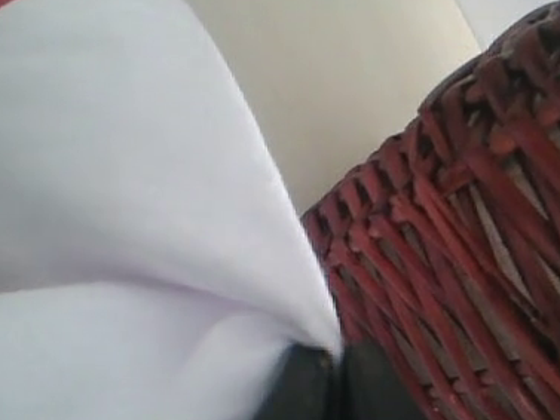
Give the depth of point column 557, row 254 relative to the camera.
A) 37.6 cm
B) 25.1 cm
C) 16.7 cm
C)
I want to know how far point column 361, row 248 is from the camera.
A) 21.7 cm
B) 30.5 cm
A)
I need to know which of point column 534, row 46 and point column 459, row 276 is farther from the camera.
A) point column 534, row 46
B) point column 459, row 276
B)
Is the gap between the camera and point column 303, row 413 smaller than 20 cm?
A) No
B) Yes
B)
